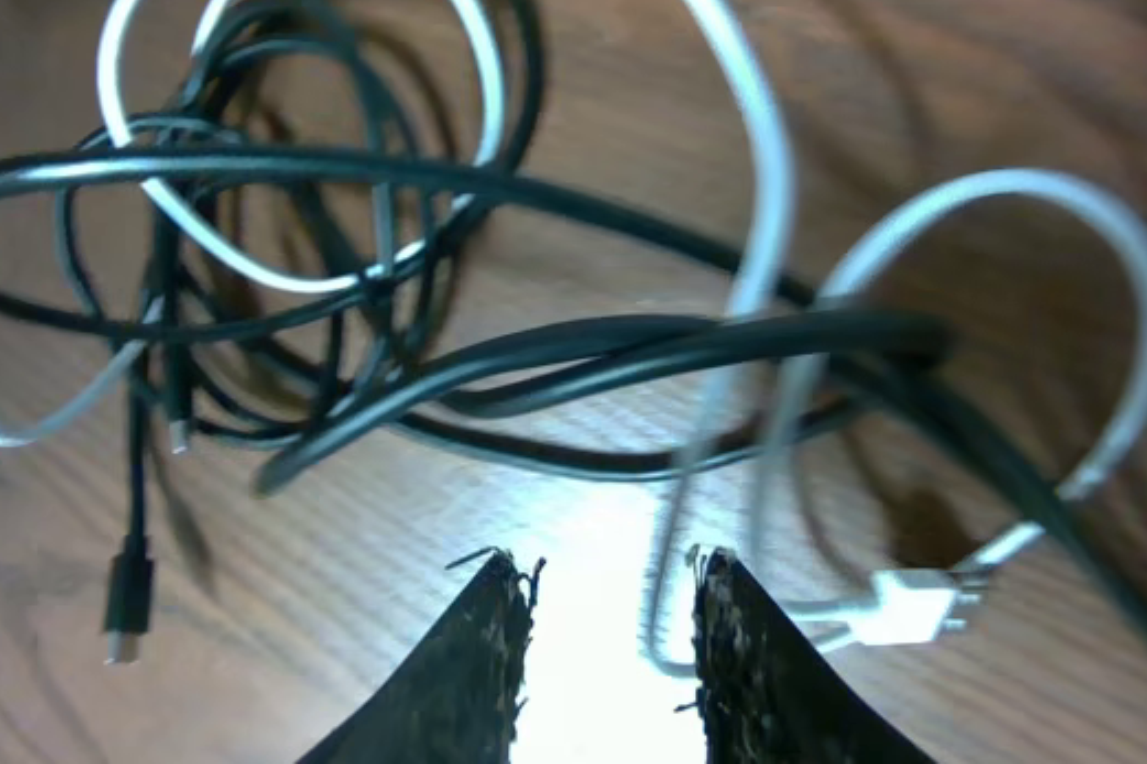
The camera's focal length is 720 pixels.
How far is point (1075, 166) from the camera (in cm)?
13.0
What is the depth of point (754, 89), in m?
0.144
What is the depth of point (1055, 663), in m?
0.134
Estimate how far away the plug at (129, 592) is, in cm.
20.2
